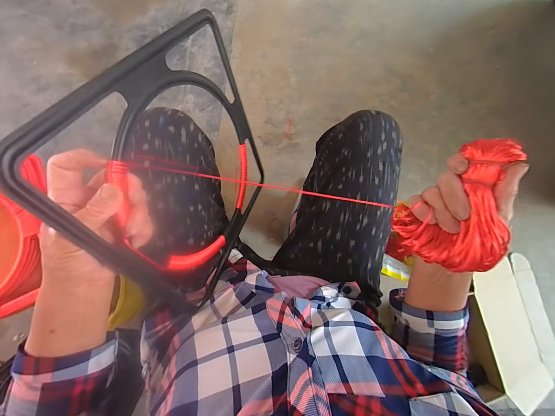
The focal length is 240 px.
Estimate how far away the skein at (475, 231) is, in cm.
27.9
